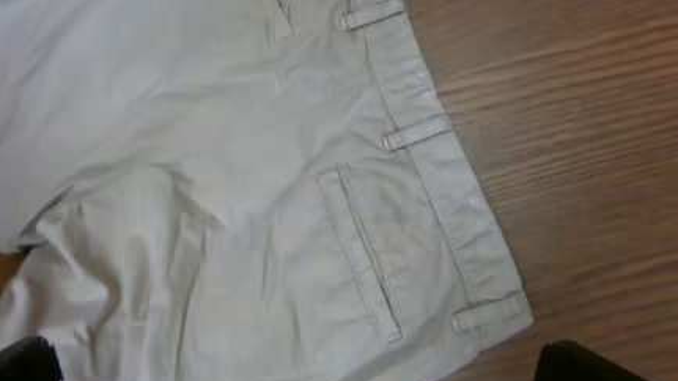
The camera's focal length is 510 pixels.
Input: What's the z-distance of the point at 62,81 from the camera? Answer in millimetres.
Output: 487
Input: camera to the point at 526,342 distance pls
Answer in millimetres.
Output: 384
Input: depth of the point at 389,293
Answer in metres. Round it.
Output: 0.41
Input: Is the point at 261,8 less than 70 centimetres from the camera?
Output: Yes
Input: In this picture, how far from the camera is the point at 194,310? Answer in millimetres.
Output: 440
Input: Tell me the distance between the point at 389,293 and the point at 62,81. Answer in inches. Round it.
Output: 15
